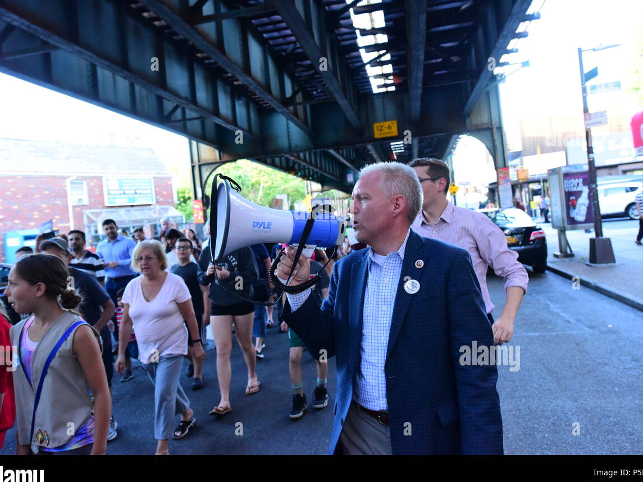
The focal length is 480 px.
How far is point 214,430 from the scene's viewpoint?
4.44m

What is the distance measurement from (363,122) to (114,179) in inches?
1248

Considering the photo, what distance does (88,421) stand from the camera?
95.4 inches

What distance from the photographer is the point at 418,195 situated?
2.02 meters

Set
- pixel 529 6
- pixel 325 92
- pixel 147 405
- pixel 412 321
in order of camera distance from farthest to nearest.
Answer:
1. pixel 325 92
2. pixel 529 6
3. pixel 147 405
4. pixel 412 321

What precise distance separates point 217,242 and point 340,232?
533 mm

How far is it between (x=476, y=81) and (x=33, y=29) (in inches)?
328

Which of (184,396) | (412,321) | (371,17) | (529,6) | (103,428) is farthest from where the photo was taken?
(371,17)

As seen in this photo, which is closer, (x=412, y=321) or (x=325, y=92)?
(x=412, y=321)

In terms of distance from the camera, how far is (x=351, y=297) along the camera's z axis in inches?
79.6

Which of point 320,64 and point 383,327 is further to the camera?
point 320,64

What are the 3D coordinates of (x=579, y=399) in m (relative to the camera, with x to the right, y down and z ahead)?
(2.29, 1.41, 4.28)

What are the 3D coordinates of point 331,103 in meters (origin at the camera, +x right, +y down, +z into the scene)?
(0.28, -4.04, 14.14)

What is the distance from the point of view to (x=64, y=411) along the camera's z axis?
236cm

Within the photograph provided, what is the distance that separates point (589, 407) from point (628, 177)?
28783mm

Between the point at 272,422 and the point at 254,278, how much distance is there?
1457 mm

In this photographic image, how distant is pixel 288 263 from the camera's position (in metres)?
1.97

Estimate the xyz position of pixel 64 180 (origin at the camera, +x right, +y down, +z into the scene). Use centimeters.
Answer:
(-1957, -463, 3688)

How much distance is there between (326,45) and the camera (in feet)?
26.6

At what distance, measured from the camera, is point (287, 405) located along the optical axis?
4.92 meters

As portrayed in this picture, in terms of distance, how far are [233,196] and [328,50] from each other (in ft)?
23.1

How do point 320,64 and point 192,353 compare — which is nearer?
point 192,353

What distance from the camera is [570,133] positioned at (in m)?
46.9
